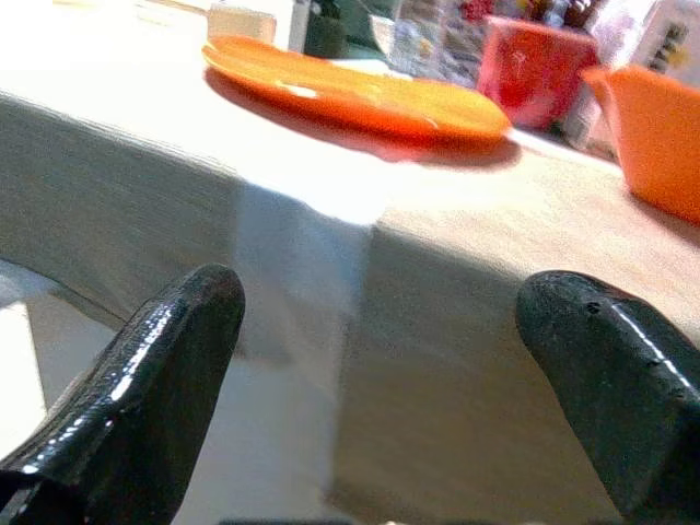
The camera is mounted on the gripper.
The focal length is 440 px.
What's the distance from my viewpoint to the spot at pixel (177, 372)? Roughly 6.6 cm.
Could you estimate how far the spot at pixel (456, 211) is from the camera? Roughly 14.4 cm.
does the camera sit more than 5 cm from the spot at pixel (490, 302) Yes.
Say the depth of the spot at pixel (555, 356). Roughly 8.8 cm.
Based on this photo, what's the distance between the spot at pixel (456, 211) and the spot at pixel (177, 372)? Roughly 10.3 cm.
Which is at a greater distance from the camera, the spot at pixel (553, 296) or the spot at pixel (370, 125)? The spot at pixel (370, 125).
How far away from the viewer does the spot at pixel (644, 352) sit? Roughly 6.6 cm.
